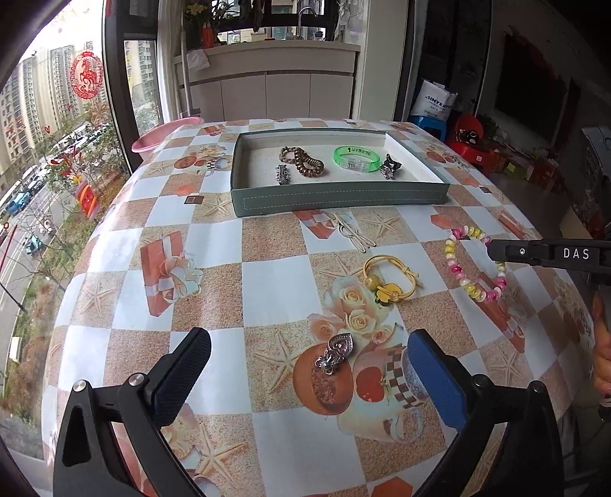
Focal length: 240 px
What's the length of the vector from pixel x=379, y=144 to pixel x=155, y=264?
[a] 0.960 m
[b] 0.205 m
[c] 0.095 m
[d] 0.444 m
d
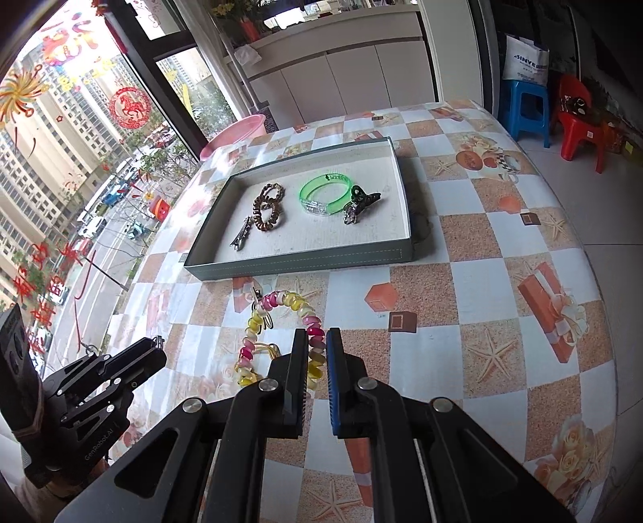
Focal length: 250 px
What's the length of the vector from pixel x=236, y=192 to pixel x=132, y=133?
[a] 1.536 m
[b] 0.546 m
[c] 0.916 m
c
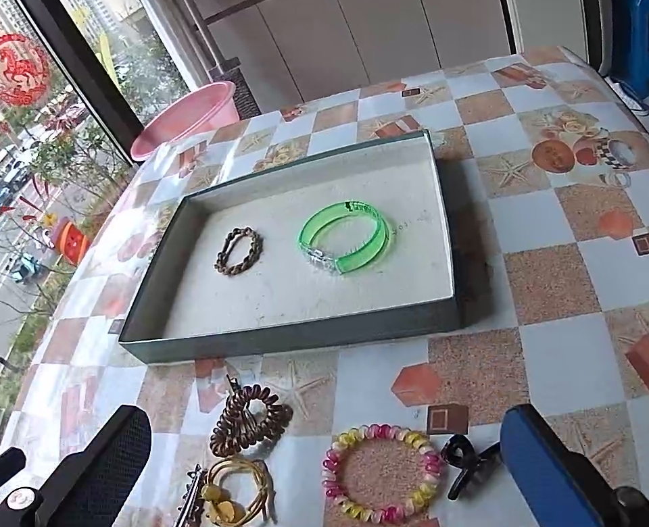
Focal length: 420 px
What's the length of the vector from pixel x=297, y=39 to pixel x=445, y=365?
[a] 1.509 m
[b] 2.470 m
a
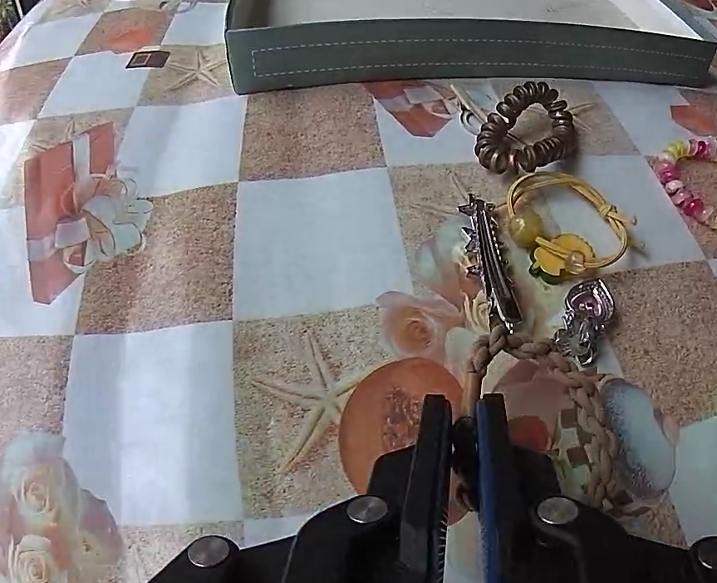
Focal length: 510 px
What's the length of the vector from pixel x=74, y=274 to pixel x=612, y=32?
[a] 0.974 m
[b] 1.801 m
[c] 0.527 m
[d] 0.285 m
d
